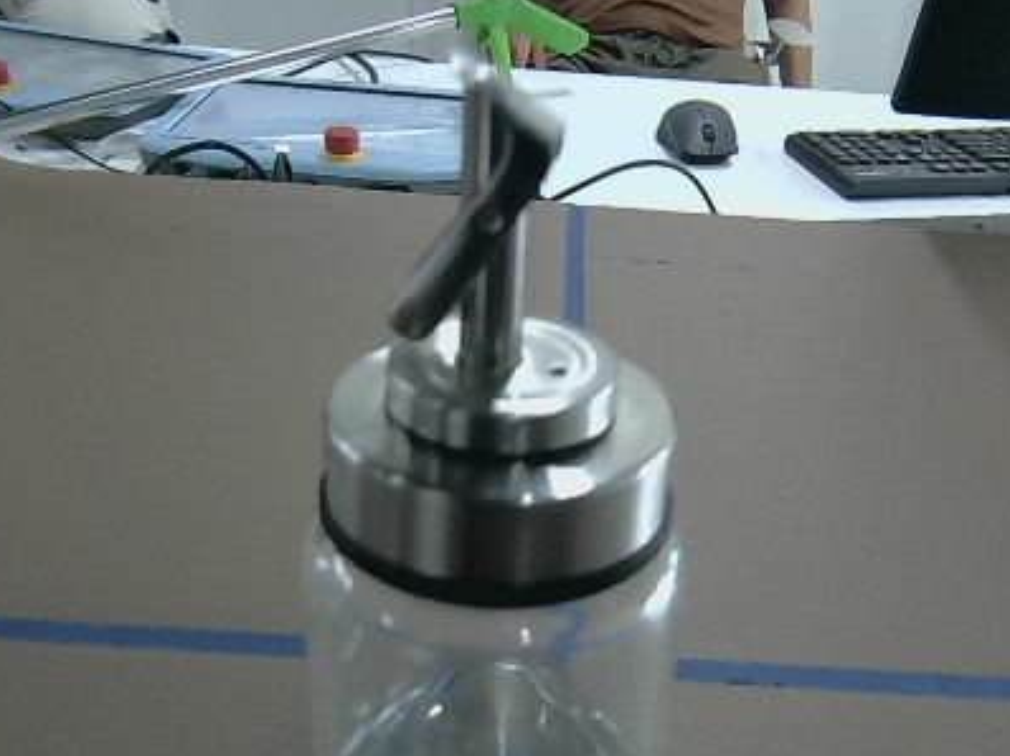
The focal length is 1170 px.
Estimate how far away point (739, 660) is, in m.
0.378
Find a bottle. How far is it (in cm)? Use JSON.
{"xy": [493, 559], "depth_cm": 15.0}
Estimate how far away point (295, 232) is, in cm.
63.8
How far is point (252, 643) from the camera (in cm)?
36.9
